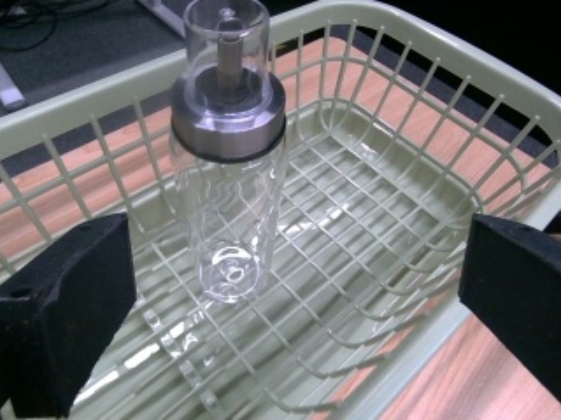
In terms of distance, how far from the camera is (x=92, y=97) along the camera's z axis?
0.734 feet

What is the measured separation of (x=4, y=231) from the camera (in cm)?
32.4

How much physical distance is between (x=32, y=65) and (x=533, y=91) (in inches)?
67.21

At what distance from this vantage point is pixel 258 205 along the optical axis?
0.190 m

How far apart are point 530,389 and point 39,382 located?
35.3 centimetres

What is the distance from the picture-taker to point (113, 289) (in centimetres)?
8.4

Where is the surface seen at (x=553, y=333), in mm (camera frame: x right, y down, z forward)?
(50, 23, 72)

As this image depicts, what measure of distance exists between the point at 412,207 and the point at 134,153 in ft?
0.937

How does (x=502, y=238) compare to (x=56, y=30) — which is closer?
(x=502, y=238)

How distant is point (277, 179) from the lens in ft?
0.623

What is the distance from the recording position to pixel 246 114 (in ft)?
0.495

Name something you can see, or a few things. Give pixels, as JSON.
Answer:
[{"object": "clear glass dispenser bottle", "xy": [232, 175]}, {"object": "pale green wire basket", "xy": [449, 114]}]

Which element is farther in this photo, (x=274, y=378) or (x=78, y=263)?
(x=274, y=378)

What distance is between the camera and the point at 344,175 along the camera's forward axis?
0.367 metres

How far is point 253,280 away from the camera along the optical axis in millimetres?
255

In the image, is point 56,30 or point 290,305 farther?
point 56,30

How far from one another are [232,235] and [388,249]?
176 mm

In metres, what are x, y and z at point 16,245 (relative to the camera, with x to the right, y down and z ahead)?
(-0.232, 0.032, 0.319)
